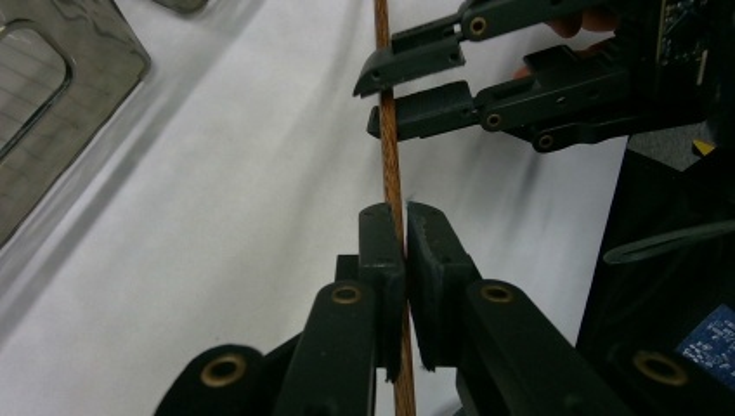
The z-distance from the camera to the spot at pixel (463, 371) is 2.9 in.
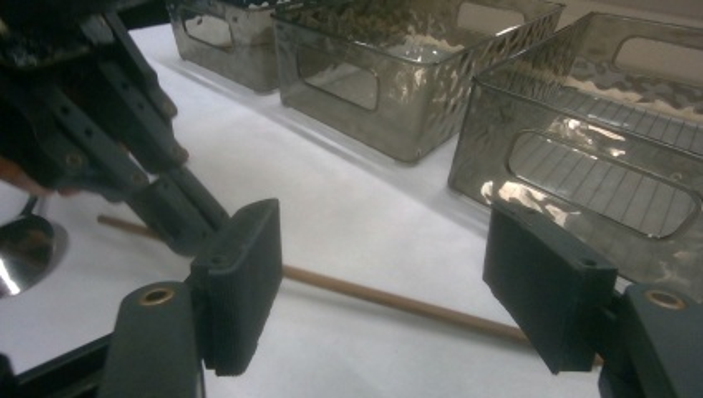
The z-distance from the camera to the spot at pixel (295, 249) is 7.9 in.
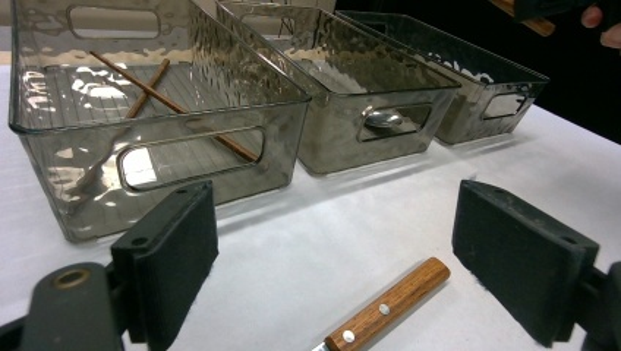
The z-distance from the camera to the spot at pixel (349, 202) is 10.0 in.
